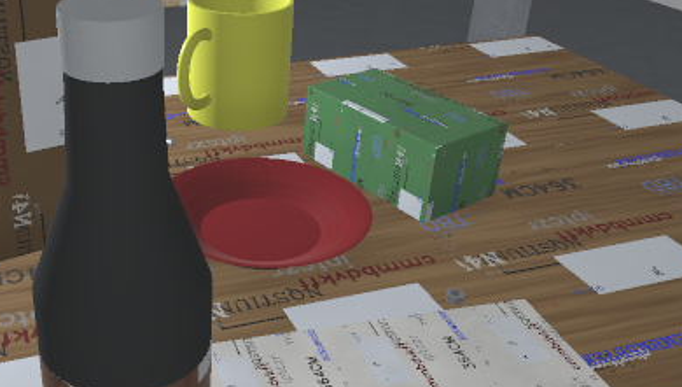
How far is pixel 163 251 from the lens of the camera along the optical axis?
0.242 metres

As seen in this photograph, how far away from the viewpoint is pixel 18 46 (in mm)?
444

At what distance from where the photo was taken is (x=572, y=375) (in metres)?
0.433

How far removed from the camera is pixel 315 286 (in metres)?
0.511

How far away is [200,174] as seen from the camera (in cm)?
58.6

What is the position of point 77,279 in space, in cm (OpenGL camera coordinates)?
(-7.8, -2.6, -23.6)

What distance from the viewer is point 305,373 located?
0.409 m

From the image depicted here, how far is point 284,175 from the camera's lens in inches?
23.73

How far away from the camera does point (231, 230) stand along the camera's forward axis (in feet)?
1.807

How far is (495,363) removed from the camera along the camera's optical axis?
0.434m

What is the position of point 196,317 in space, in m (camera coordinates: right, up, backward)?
(-0.045, -0.039, -0.255)
